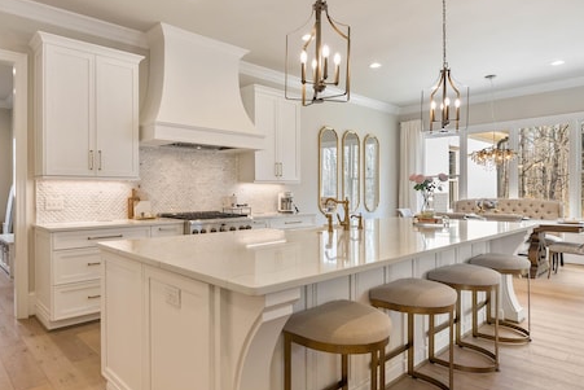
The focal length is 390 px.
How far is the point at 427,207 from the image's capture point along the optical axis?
11.4 ft

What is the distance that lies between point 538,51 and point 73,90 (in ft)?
17.6

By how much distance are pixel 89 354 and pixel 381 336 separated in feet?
7.18

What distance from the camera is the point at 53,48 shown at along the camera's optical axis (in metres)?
3.18

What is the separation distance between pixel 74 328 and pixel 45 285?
1.45ft

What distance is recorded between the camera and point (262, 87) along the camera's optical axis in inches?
198

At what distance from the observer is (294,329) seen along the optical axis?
164 cm

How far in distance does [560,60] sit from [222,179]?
471cm

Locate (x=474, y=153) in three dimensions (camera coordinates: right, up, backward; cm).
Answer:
(290, 68, -676)

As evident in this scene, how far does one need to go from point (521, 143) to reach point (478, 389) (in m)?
5.71

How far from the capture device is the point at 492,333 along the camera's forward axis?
3447mm

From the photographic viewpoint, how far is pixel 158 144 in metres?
4.05

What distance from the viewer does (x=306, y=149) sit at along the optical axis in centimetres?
623

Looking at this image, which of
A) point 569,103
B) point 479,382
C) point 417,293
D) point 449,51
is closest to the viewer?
point 417,293

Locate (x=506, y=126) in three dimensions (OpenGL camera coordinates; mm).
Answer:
(3594, 1173, -7163)

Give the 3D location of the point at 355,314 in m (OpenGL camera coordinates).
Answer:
(0.26, -0.51, -1.74)

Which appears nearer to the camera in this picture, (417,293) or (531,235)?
(417,293)

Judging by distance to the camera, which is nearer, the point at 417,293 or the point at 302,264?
the point at 302,264

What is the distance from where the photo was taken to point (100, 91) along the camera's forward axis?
3.48m

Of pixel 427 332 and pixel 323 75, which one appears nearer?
pixel 323 75

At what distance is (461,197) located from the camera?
7720mm

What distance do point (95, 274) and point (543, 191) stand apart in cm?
687

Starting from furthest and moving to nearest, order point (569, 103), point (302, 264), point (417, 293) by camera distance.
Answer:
point (569, 103) → point (417, 293) → point (302, 264)
